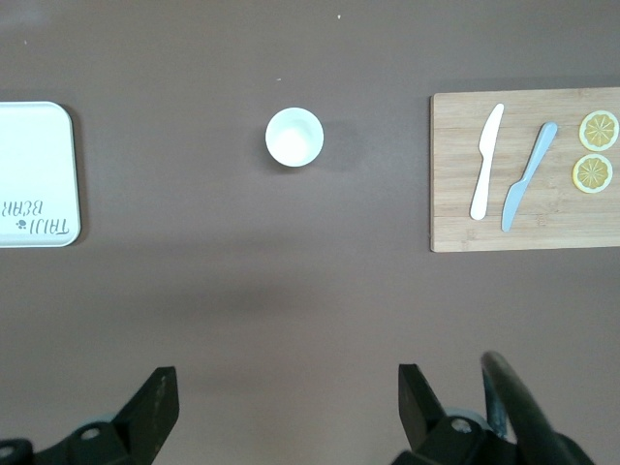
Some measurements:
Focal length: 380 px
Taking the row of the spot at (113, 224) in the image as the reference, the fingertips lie below it.
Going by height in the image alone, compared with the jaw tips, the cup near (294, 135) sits higher.
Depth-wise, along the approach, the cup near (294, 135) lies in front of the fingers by 41 cm.
